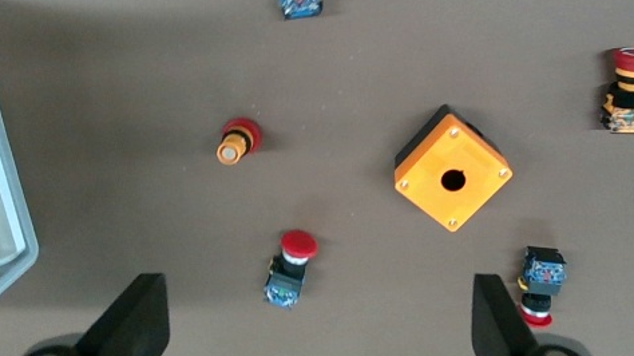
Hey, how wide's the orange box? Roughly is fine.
86 millimeters.
